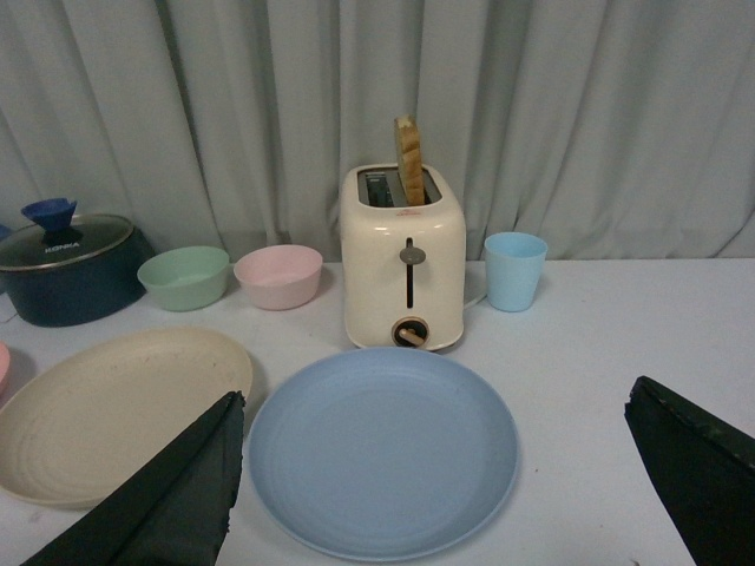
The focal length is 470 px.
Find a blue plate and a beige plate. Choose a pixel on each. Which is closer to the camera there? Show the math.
Blue plate: at (383, 451), depth ~ 40.7 cm
Beige plate: at (92, 419), depth ~ 44.8 cm
Compare the depths: 40.7 < 44.8
Answer: blue plate
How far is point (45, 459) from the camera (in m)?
0.41
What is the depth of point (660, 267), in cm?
69.0
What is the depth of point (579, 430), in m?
0.43
